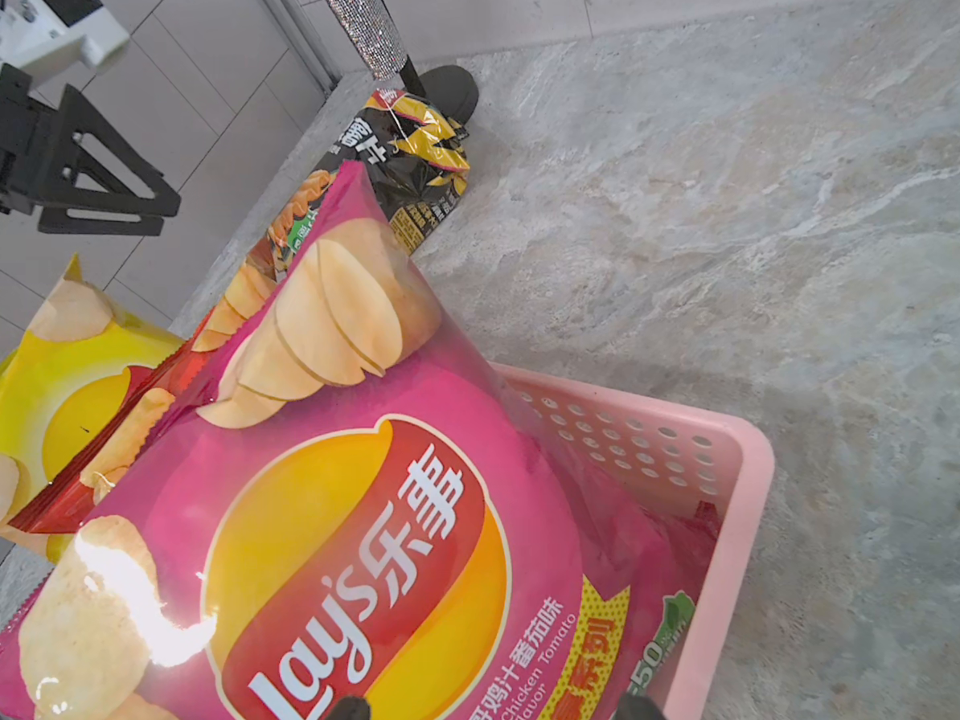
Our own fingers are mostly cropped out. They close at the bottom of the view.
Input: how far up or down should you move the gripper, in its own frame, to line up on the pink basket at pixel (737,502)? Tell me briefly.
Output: It's 3.1 centimetres down in the gripper's frame.
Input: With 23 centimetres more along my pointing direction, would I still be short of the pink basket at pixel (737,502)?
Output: no
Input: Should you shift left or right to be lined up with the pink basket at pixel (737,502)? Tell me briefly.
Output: Confirmed: right.
